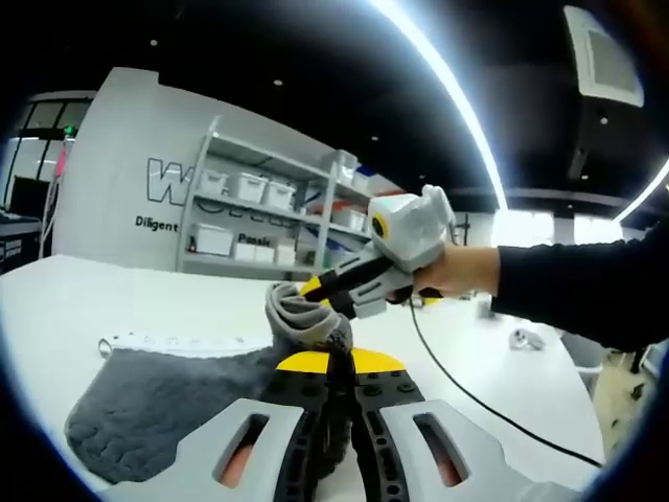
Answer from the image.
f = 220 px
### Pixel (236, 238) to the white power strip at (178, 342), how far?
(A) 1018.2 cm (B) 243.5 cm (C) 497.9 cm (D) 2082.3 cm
B

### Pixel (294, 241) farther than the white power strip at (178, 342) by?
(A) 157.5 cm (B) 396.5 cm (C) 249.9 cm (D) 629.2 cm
C

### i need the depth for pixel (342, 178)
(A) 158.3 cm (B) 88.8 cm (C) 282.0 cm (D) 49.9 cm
C

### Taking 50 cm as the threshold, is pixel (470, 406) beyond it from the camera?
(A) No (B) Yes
A

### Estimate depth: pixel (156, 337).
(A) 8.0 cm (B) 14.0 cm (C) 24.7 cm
C

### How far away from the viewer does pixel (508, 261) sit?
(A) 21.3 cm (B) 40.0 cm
A

